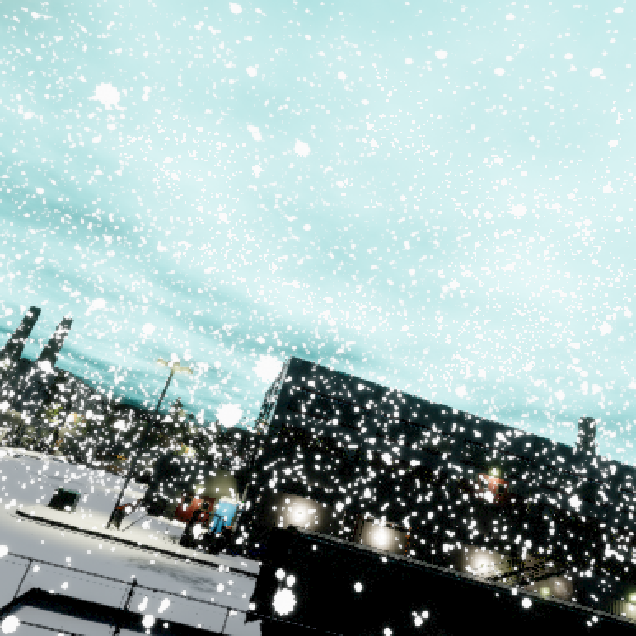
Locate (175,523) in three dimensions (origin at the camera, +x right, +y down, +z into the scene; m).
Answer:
(-4.43, 6.48, 18.40)

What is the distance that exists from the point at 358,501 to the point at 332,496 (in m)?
2.19

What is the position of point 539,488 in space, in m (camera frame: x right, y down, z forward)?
(20.28, 15.14, 47.86)

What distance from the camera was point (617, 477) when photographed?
49.4 metres

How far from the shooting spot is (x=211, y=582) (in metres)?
27.8

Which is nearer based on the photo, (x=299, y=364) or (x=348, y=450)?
(x=348, y=450)

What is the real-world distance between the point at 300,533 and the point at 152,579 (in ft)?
39.4

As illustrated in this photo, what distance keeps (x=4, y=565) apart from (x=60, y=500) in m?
17.4

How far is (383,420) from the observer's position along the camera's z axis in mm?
47357

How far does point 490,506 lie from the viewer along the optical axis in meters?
43.6

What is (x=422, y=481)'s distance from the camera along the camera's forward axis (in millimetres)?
46465

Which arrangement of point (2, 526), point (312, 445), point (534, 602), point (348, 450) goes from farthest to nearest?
point (312, 445) → point (348, 450) → point (2, 526) → point (534, 602)

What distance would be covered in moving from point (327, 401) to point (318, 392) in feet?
3.35

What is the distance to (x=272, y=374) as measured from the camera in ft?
10.4

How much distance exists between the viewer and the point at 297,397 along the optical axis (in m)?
46.6

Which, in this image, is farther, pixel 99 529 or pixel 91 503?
pixel 91 503

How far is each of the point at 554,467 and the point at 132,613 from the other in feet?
136

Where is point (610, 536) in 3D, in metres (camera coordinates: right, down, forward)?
(25.20, 18.38, 45.15)

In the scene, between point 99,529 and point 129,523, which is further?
point 129,523

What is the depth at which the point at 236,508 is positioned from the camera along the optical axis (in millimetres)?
50952

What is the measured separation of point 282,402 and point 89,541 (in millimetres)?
18881

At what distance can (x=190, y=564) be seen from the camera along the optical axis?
1228 inches

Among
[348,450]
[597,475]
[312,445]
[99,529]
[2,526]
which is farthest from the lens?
[597,475]
